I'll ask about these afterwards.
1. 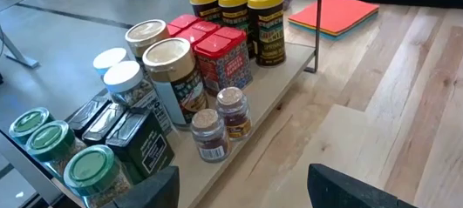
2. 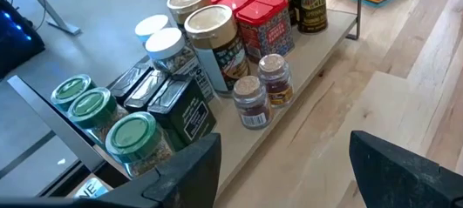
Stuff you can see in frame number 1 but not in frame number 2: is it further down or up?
up
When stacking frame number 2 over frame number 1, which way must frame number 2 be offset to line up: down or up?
down
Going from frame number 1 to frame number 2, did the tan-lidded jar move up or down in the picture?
up
